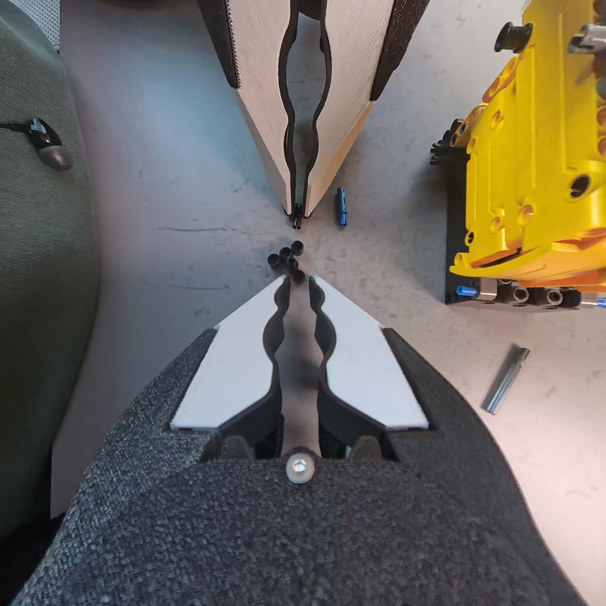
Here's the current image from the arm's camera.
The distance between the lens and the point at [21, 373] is 5.0 inches.
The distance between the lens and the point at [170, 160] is 6.5 inches.
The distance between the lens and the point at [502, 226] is 4.0 inches.
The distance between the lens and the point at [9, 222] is 4.5 inches.
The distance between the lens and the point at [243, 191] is 6.4 inches.
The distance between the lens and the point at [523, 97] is 3.4 inches.
